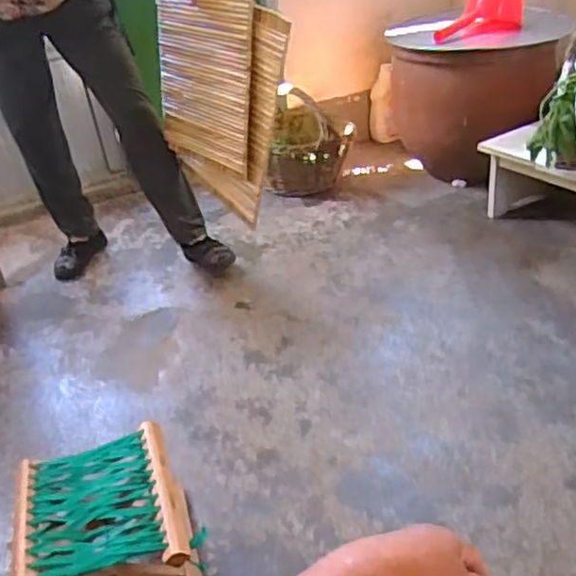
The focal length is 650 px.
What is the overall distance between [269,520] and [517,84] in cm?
146.4

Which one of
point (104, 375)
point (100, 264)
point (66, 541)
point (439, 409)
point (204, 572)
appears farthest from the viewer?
point (100, 264)

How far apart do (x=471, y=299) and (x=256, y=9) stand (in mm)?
812

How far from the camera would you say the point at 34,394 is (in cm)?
146.2

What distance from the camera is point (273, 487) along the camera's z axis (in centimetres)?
116.6

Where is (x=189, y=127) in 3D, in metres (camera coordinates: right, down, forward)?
(-0.231, -0.374, 1.551)

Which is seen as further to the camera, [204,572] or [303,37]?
[303,37]

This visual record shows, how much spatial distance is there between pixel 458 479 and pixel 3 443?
91.6 cm

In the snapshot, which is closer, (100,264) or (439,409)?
(439,409)

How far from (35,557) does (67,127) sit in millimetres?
1559

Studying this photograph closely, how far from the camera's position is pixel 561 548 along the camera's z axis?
1001 mm

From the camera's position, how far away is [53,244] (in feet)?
6.846

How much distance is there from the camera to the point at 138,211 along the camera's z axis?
220.7 centimetres

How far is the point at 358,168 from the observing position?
2.288 meters

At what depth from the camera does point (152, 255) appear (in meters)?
1.913

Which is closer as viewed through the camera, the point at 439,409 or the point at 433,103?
the point at 439,409

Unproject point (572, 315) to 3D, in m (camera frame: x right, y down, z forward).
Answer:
(0.658, 0.063, 1.491)

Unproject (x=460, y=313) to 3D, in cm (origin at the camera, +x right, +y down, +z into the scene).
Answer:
(40.9, 6.1, 153.7)

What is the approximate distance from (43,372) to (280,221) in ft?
2.813

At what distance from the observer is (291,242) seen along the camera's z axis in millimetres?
1931

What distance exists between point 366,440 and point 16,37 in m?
1.235

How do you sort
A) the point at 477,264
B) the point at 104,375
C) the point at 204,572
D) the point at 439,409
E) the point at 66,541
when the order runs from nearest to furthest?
the point at 66,541 → the point at 204,572 → the point at 439,409 → the point at 104,375 → the point at 477,264

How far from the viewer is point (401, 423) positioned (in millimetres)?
1270
